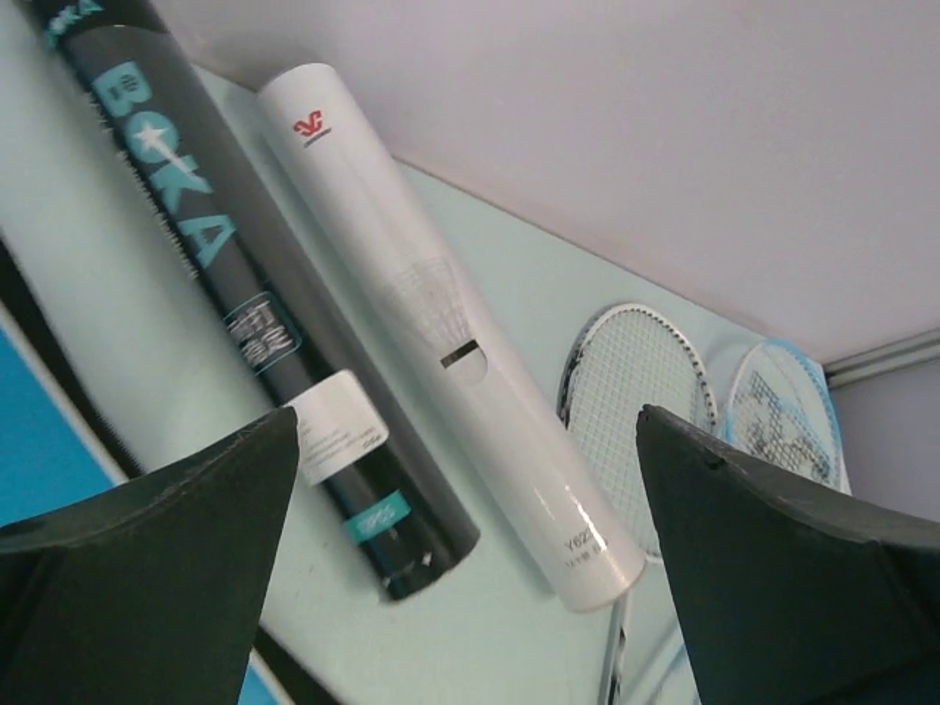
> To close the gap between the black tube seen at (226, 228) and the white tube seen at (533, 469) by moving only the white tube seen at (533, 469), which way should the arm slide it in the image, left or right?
left
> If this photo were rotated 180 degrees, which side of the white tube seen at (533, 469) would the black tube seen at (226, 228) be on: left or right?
right
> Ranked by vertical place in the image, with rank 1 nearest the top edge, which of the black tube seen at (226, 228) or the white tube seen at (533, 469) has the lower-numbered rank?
the black tube
